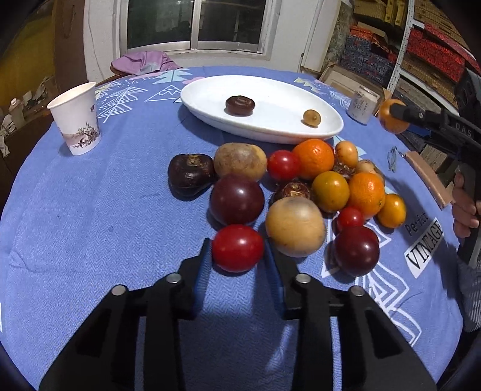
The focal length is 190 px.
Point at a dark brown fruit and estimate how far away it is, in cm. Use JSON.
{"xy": [237, 200], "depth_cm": 12.2}
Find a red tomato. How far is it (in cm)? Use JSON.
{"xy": [237, 247], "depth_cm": 10.5}
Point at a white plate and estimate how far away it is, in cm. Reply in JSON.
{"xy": [281, 103], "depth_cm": 31.5}
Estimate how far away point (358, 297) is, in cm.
5.9
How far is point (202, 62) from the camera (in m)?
1.059
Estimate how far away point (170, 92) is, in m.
0.315
